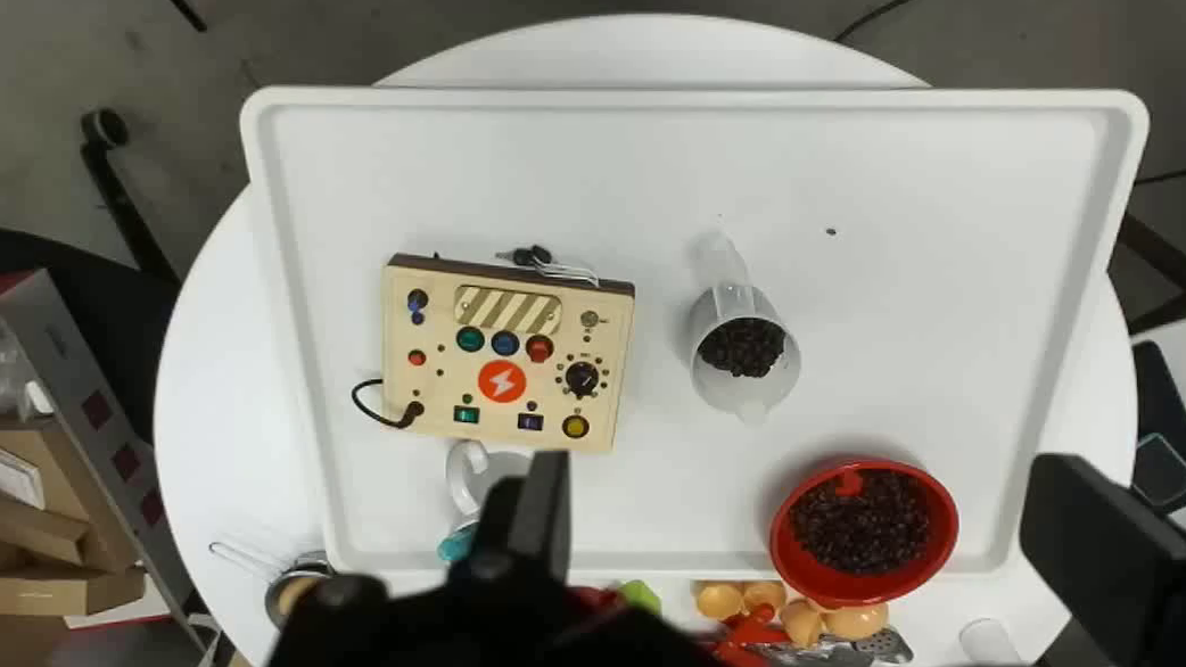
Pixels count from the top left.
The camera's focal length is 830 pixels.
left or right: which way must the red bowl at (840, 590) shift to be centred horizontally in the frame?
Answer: left
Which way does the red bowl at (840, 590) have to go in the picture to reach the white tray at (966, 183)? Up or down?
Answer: up
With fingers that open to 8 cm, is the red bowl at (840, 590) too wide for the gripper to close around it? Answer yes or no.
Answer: yes
